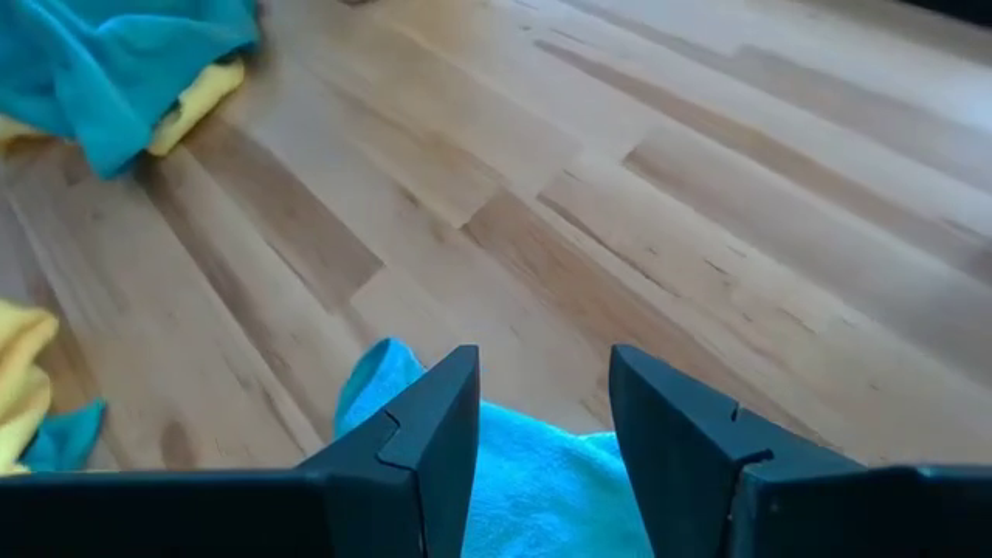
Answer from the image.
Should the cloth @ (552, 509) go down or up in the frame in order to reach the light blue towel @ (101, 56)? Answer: up
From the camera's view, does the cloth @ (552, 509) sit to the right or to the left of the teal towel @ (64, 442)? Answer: right
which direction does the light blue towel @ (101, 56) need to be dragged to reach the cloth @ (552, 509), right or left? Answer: right
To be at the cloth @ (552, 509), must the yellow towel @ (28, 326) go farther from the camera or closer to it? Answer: closer
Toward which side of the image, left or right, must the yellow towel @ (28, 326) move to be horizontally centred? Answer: right
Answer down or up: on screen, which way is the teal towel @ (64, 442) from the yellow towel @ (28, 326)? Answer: down
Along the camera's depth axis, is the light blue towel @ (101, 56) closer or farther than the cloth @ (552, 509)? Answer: farther
